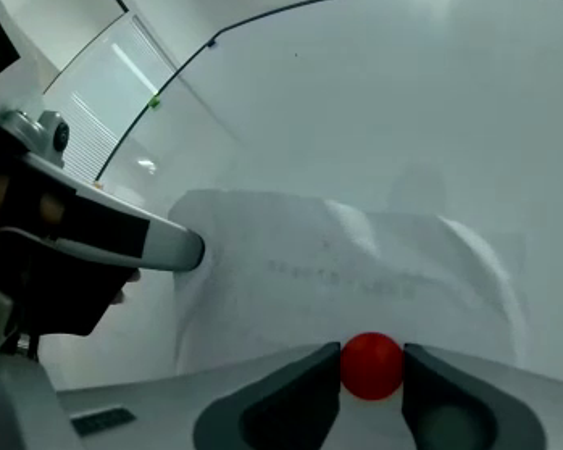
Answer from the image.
How far off is point x=368, y=81 from whoever took this picture?
Answer:
8.1 inches
Camera-to-red magnet at x=371, y=366 range?
Answer:
3.7 inches
Camera distance of point x=304, y=15?
Answer:
15.4 inches
